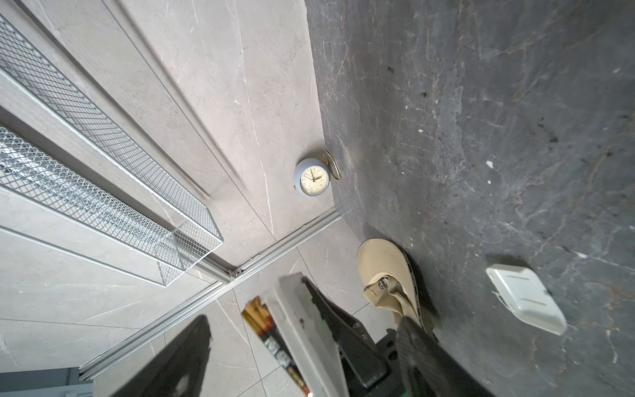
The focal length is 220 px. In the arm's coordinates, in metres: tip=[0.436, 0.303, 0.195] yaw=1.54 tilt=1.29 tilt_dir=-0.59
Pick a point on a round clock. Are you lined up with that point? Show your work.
Round clock: pixel (312, 174)
Spot straight below the gripper: (621, 125)
Gap right in the image ~ -0.137 m
Gap up in the image ~ -0.406 m
Image right, in the arm's axes = (cos(yaw), sin(yaw)) = (cos(1.54), sin(1.54)) = (0.031, 1.000)
Image up, in the arm's axes = (-sin(yaw), cos(yaw)) = (-1.000, 0.031)
Move = gap right * image right + gap up * image up = -0.137 * (0.031, 1.000) + (-0.406) * (-1.000, 0.031) = (0.402, -0.150) m
New position = tip + move = (0.436, 0.303) + (0.402, -0.150) = (0.838, 0.153) m
Distance to move = sqrt(0.402**2 + (-0.150)**2) = 0.429 m
Lined up (within 0.02 m)? 0.429 >= 0.02, so no
